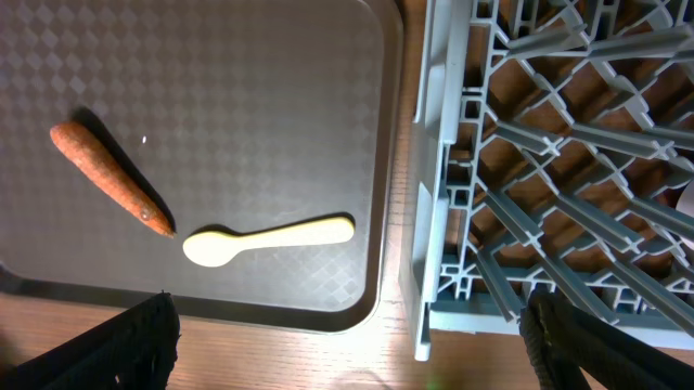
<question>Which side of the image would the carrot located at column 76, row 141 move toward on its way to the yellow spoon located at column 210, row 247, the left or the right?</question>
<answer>right</answer>
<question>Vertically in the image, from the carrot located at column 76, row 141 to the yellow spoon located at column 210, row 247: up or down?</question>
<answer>down</answer>
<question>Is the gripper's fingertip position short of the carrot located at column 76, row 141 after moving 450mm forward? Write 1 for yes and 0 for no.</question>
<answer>0</answer>
